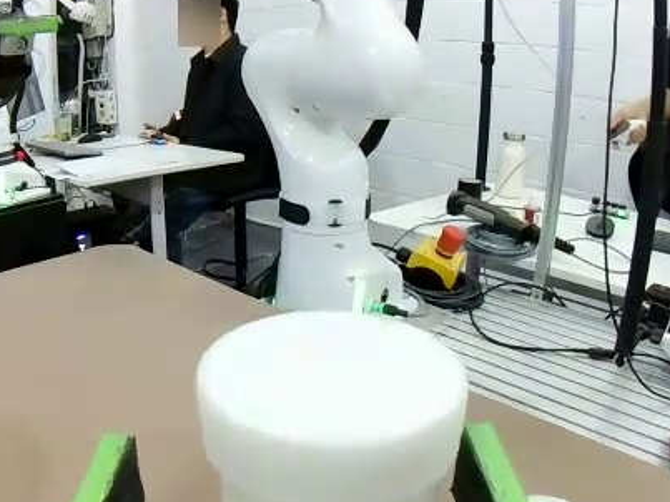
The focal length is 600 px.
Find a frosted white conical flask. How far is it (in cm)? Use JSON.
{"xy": [335, 409], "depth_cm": 9.8}
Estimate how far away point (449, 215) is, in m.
1.11
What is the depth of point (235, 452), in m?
0.10
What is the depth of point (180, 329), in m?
0.51
